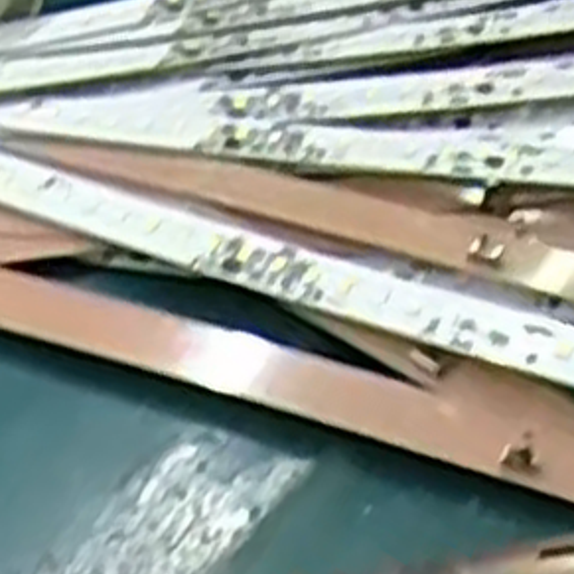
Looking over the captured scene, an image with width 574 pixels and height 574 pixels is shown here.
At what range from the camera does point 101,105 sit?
1.424ft

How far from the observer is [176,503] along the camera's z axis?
0.36 m

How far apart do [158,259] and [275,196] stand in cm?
3.8

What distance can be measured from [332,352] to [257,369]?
21 millimetres

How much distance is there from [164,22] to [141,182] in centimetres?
7.7

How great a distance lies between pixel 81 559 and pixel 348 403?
0.256 ft

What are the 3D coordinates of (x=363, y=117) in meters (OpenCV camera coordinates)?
(0.023, -0.052, 0.428)

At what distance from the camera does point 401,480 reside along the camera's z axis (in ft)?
1.18

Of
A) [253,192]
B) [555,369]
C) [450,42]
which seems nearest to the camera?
[555,369]

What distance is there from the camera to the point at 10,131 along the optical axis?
16.74 inches

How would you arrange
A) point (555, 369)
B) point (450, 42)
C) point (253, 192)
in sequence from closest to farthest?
point (555, 369), point (253, 192), point (450, 42)

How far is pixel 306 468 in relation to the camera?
363 mm

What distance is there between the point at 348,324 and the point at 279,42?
0.12m

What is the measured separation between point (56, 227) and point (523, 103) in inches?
5.74

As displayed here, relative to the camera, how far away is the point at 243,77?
0.44 meters

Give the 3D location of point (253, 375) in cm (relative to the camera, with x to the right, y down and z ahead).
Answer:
(-0.9, 2.3, 36.7)

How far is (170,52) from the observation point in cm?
44.8

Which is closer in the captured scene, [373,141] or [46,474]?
[46,474]

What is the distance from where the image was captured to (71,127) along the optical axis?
1.399 ft

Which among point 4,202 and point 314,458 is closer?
point 314,458

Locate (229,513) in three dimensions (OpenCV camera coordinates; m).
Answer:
(-0.015, 0.057, 0.355)

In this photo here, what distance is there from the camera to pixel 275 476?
36.2 centimetres

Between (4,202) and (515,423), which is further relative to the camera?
(4,202)
